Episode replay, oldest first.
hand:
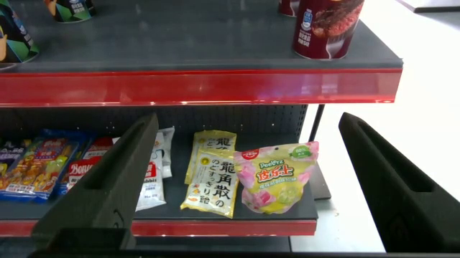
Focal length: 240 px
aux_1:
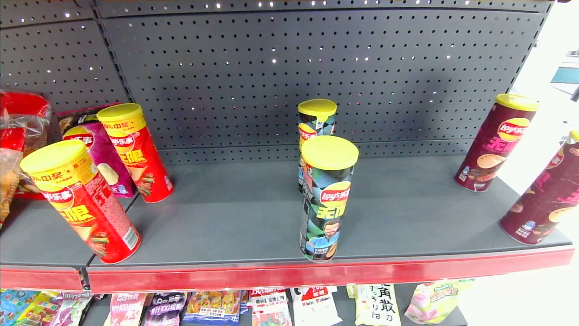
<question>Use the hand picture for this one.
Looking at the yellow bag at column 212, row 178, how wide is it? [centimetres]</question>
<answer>Probably around 11.6cm.</answer>
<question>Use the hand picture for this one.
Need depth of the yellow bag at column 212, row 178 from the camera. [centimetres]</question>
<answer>The yellow bag at column 212, row 178 sits about 63.6cm away.</answer>
